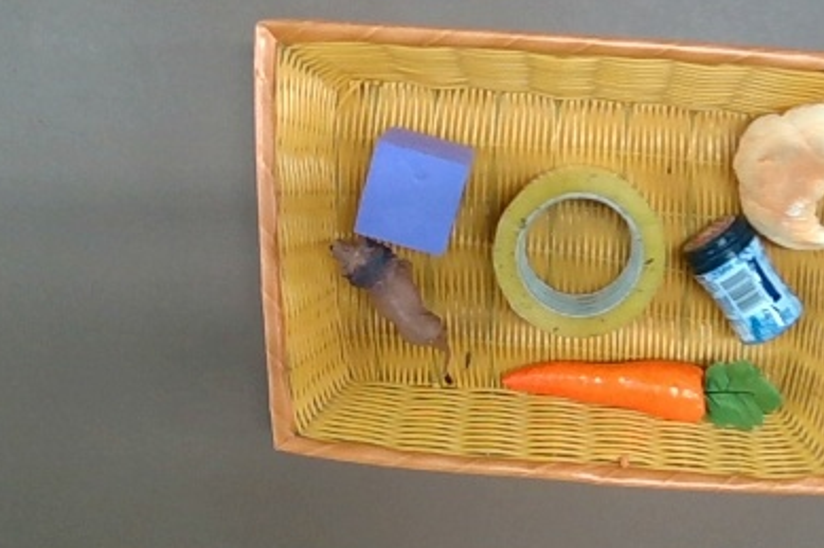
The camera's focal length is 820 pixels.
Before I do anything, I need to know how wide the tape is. 11.1 centimeters
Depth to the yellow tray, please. 55.6 centimeters
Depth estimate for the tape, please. 54.9 centimeters
